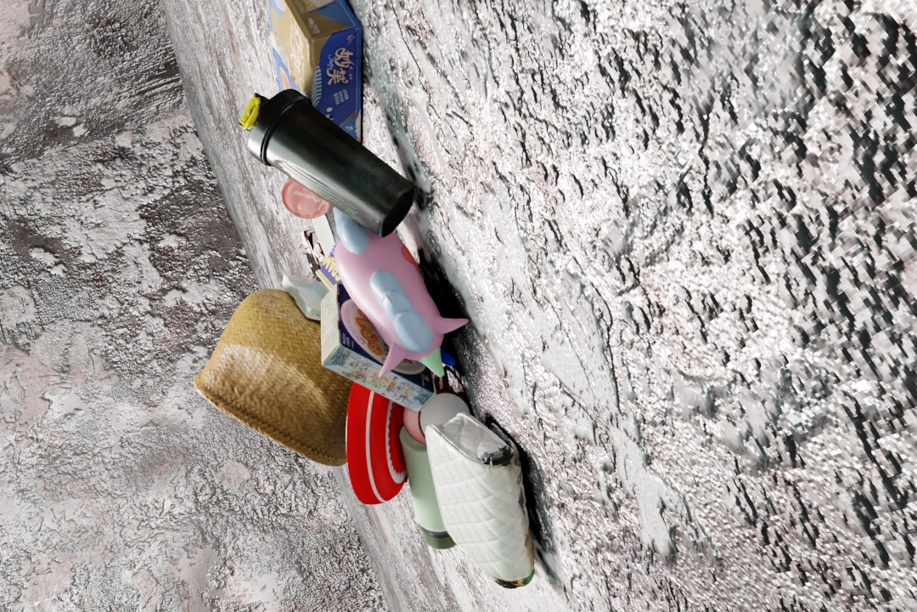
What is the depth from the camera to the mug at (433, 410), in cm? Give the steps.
Edges: (407, 433), (462, 397)
True size parallel to the image plane ≈ 8.6 cm
Size in pixels = √((462 - 407)² + (433 - 397)²) = 66 px
Focal length ≈ 780 px
Depth = focal length · true size / size in pixels = 780 · 8.6 / 66 = 101.6 cm
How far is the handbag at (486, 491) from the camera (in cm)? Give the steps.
Edges: (465, 414), (498, 584)
True size parallel to the image plane ≈ 20.8 cm
Size in pixels = √((498 - 465)² + (584 - 414)²) = 173 px
Depth = focal length · true size / size in pixels = 780 · 20.8 / 173 = 93.8 cm
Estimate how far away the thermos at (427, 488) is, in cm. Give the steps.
Edges: (403, 427), (440, 549)
True size parallel to the image plane ≈ 19.2 cm
Size in pixels = √((440 - 403)² + (549 - 427)²) = 127 px
Depth = focal length · true size / size in pixels = 780 · 19.2 / 127 = 117.9 cm
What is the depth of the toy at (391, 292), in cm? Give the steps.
Edges: (334, 207), (397, 365)
True size parallel to the image plane ≈ 20.5 cm
Size in pixels = √((397 - 334)² + (365 - 207)²) = 170 px
Depth = focal length · true size / size in pixels = 780 · 20.5 / 170 = 94.1 cm
